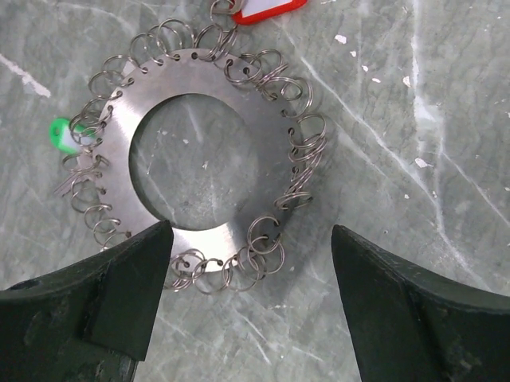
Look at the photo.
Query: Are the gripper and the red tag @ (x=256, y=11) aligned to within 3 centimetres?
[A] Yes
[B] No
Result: [B] No
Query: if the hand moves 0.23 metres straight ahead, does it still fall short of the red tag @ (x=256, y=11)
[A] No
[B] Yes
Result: [A] No
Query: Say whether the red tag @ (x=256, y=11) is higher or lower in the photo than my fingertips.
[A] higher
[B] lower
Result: [A] higher
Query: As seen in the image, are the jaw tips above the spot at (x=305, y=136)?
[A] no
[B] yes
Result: [A] no
